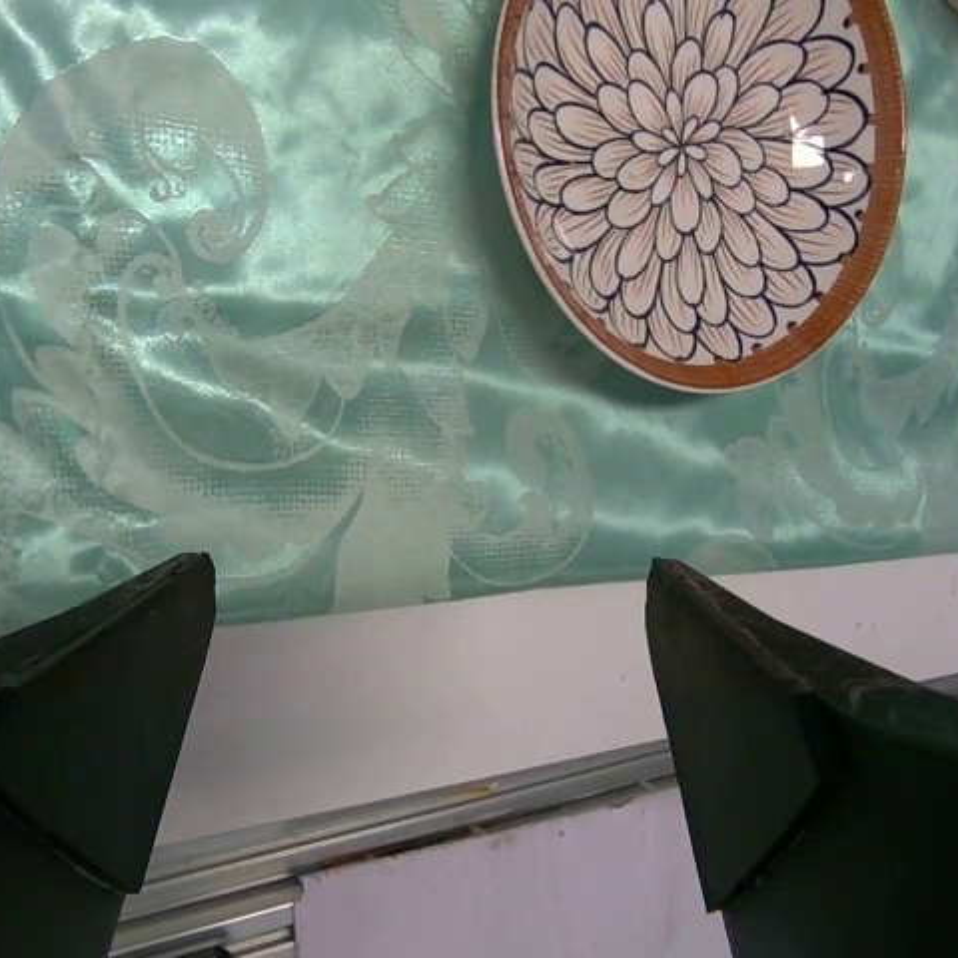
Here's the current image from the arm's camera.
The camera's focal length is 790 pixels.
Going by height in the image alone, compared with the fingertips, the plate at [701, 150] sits higher.
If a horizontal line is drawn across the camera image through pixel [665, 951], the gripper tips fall above it.
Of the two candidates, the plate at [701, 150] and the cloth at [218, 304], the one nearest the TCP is the cloth.
